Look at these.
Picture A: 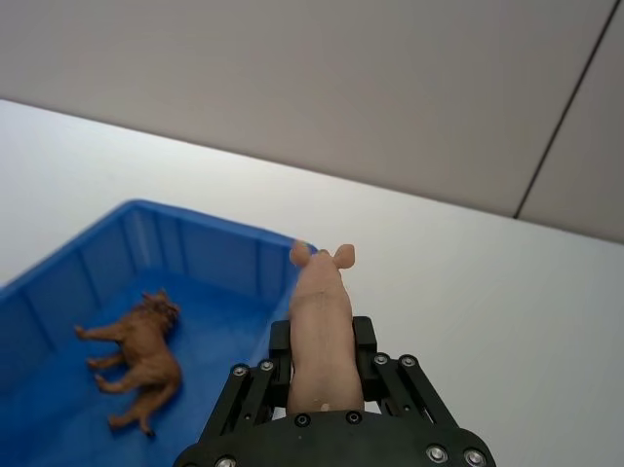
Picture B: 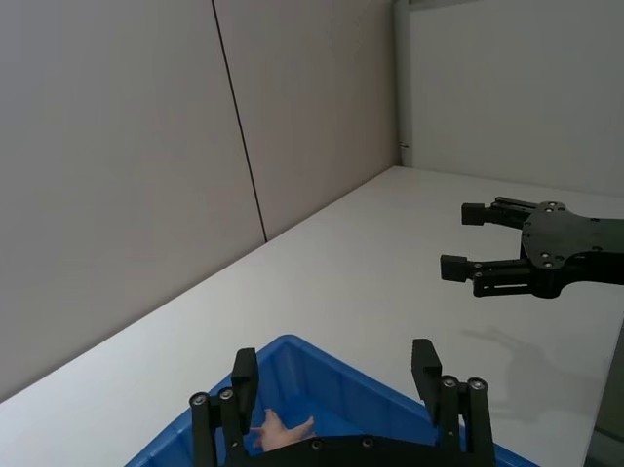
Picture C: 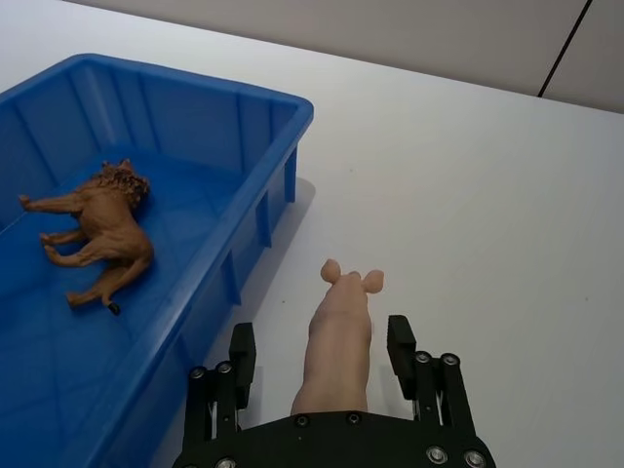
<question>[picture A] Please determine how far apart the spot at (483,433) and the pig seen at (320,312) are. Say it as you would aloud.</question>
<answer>one hundred ninety-four millimetres</answer>
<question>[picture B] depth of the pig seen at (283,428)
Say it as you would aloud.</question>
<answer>three hundred twenty-two millimetres</answer>
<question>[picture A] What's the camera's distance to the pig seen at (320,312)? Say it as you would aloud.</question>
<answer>one hundred fifty-nine millimetres</answer>
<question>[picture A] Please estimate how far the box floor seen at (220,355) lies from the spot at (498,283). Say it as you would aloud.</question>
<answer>two hundred eighty-two millimetres</answer>
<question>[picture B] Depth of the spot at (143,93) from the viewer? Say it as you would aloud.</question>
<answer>four hundred fifty-seven millimetres</answer>
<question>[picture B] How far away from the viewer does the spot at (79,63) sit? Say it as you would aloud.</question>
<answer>four hundred two millimetres</answer>
